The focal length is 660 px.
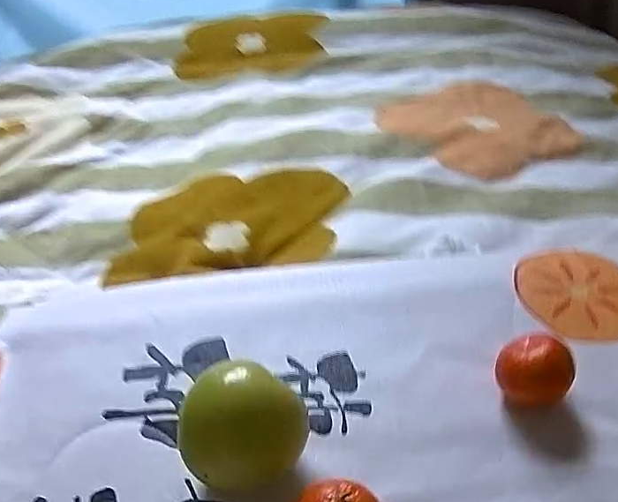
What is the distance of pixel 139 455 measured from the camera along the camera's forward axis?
29.1 cm

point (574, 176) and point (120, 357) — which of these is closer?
point (120, 357)

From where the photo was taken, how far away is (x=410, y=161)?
830 millimetres

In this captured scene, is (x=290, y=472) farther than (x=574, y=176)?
No

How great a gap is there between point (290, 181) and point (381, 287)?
1.428 feet

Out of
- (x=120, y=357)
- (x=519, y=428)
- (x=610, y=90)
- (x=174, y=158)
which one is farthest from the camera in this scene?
(x=610, y=90)

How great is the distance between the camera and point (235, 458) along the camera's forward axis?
0.25 meters

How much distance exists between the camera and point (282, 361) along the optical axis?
0.34m

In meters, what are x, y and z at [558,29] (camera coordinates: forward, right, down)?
(1.252, 0.507, -0.479)

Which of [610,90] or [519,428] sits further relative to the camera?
[610,90]

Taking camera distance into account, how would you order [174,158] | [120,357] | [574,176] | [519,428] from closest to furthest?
[519,428], [120,357], [574,176], [174,158]

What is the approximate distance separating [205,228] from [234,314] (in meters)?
0.40

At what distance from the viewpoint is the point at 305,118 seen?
3.058 feet

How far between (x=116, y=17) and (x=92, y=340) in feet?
4.39

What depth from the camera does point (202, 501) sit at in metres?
0.27

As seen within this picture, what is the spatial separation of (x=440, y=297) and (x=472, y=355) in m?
0.05

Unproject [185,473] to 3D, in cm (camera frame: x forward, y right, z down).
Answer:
(28.3, -5.7, 10.0)

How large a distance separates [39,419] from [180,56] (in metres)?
0.95

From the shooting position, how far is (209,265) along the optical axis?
705 millimetres

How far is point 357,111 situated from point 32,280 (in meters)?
0.51

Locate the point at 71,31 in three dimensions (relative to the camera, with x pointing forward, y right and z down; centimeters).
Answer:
(147.8, -56.8, -55.6)

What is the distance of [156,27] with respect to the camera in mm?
1242

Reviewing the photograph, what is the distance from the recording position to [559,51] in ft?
3.76
